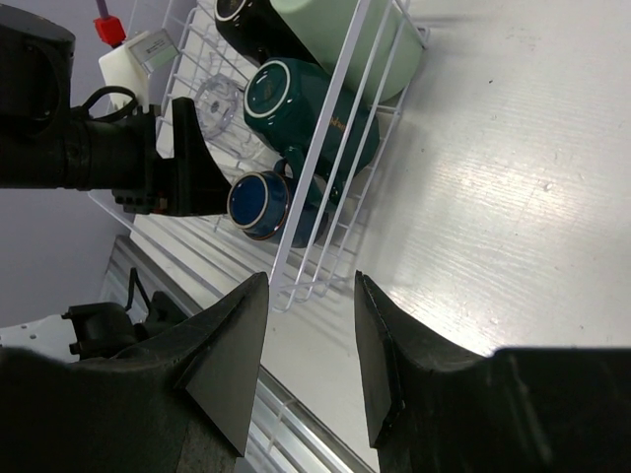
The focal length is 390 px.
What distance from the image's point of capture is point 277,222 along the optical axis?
332 mm

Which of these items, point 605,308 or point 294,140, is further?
point 294,140

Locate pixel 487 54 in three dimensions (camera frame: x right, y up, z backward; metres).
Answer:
(0.137, 0.150, -0.321)

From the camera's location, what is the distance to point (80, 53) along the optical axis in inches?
22.92

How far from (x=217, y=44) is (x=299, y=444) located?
55.5cm

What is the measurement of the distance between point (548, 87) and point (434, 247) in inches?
5.90

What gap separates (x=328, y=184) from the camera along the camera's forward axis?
0.316 meters

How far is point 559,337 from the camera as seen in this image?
0.266 meters

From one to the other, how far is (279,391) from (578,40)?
0.419m

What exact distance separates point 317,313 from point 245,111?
0.697 ft

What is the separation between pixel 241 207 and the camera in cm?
34.2

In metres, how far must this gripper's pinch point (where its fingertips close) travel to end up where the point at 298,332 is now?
0.285

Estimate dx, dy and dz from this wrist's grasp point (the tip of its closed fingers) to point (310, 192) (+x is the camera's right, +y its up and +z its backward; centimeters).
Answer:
(-0.6, 5.3, -17.6)

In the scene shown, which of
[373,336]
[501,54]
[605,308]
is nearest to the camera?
[373,336]

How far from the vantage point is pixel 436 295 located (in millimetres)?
326

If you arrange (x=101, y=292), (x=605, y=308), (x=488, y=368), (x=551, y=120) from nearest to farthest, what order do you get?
(x=488, y=368)
(x=605, y=308)
(x=551, y=120)
(x=101, y=292)

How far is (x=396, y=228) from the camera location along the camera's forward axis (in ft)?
1.174

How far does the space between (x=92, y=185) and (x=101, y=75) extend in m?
0.411

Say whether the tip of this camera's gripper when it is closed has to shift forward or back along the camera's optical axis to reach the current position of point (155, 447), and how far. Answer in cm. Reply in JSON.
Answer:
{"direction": "back", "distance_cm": 8.9}

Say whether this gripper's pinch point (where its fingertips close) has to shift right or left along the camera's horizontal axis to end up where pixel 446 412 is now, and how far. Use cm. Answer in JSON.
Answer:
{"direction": "right", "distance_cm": 2.0}

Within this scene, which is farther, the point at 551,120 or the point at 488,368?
the point at 551,120

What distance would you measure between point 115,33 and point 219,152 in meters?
0.227

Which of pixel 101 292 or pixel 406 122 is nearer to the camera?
pixel 406 122

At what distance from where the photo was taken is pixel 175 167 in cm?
33.0

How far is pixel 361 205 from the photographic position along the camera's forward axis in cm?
38.6

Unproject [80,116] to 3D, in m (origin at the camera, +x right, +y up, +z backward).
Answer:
(-0.191, 0.092, -0.300)

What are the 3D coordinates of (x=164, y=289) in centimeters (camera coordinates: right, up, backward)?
(-24.8, -8.5, -60.0)
